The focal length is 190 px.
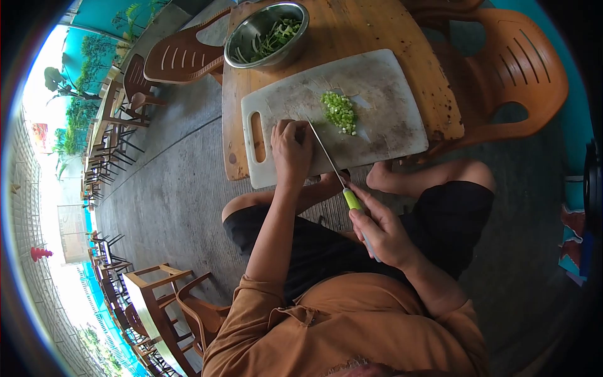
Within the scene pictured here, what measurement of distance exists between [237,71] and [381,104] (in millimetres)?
423

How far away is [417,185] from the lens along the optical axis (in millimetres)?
482

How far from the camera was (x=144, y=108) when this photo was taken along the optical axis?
1.614 m

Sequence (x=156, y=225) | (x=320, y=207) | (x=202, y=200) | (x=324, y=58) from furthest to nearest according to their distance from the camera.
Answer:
(x=156, y=225) → (x=202, y=200) → (x=320, y=207) → (x=324, y=58)

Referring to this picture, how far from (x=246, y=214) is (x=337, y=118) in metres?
0.359

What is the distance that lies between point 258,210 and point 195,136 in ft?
3.912

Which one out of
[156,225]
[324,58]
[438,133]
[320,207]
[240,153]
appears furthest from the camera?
[156,225]

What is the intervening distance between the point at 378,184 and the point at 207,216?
3.924 ft

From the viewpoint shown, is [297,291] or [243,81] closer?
[297,291]

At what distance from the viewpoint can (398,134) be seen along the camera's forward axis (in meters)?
0.330

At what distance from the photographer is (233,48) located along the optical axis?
15.42 inches

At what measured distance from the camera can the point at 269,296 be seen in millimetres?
321

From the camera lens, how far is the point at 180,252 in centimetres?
145.9

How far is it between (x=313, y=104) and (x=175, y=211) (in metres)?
1.644

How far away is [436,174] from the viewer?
0.424 meters

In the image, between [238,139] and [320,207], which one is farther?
[320,207]

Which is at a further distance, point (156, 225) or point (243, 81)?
point (156, 225)

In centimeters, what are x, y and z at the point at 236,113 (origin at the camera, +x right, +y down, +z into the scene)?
(-18.8, -20.1, 47.2)

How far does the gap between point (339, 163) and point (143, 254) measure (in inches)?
116.61

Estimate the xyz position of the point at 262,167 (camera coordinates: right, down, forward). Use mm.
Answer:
(-97, -46, 432)

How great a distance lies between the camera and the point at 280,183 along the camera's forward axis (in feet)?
1.199

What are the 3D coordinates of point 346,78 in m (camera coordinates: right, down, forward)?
(0.087, -0.234, 0.362)

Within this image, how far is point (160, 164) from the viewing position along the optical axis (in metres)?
1.533
